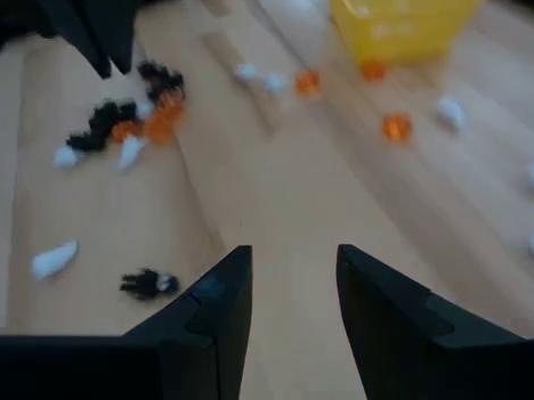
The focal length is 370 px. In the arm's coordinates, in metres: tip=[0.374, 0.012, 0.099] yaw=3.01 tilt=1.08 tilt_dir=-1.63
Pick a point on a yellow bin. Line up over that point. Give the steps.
Yellow bin: pixel (399, 24)
Spot straight below the gripper: (305, 371)
Offset right in the picture ~ 0.102 m
Offset up in the picture ~ 0.262 m
Picture right, in the arm's axes = (cos(yaw), sin(yaw)) = (cos(3.01), sin(3.01)) = (-0.991, 0.131)
Picture up, in the arm's axes = (-sin(yaw), cos(yaw)) = (-0.131, -0.991)
Move = offset right * picture right + offset up * picture up = 0.102 * (-0.991, 0.131) + 0.262 * (-0.131, -0.991) = (-0.135, -0.246) m
New position = tip + move = (0.374, 0.012) + (-0.135, -0.246) = (0.239, -0.234) m
Length of the move = sqrt((-0.135)**2 + (-0.246)**2) = 0.281 m
Lined up before moving (within 0.02 m)? 0.281 >= 0.02, so no
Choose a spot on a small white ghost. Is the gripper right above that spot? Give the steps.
Small white ghost: pixel (50, 261)
Spot straight below the gripper: (305, 371)
Offset right in the picture ~ -0.163 m
Offset up in the picture ~ 0.069 m
Picture right, in the arm's axes = (cos(yaw), sin(yaw)) = (cos(3.01), sin(3.01)) = (-0.991, 0.131)
Picture up, in the arm's axes = (-sin(yaw), cos(yaw)) = (-0.131, -0.991)
Move = offset right * picture right + offset up * picture up = -0.163 * (-0.991, 0.131) + 0.069 * (-0.131, -0.991) = (0.152, -0.090) m
New position = tip + move = (0.374, 0.012) + (0.152, -0.090) = (0.526, -0.078) m
Length of the move = sqrt(0.152**2 + (-0.090)**2) = 0.177 m
Lined up (within 0.02 m)? 0.177 >= 0.02, so no
